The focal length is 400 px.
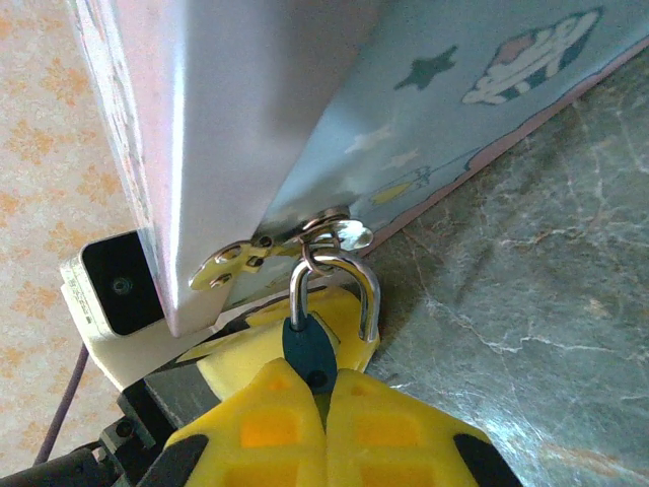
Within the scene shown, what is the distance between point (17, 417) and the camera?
1.903 feet

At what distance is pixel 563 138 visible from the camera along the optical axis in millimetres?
79

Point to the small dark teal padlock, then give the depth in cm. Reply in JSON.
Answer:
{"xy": [311, 350], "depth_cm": 9.3}

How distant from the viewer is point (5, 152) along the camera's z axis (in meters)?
0.52

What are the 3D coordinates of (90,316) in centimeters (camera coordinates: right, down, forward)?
(-10.4, 3.3, 17.2)

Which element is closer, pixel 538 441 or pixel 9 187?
pixel 538 441

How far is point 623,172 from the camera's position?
0.07 metres

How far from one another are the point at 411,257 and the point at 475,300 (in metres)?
0.03

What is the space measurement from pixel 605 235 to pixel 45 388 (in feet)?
2.43

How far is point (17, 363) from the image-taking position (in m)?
0.57

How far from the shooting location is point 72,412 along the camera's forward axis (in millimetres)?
610

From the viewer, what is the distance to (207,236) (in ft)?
0.22

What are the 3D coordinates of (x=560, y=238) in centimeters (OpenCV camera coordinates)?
(5.0, 0.0, 8.6)

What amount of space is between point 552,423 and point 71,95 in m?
0.65

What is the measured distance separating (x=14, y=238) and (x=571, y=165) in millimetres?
664

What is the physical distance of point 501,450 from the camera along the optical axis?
0.399 ft

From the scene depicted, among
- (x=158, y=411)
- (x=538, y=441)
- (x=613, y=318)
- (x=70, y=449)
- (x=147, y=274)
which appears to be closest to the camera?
(x=613, y=318)

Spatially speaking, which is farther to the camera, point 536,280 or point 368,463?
point 536,280
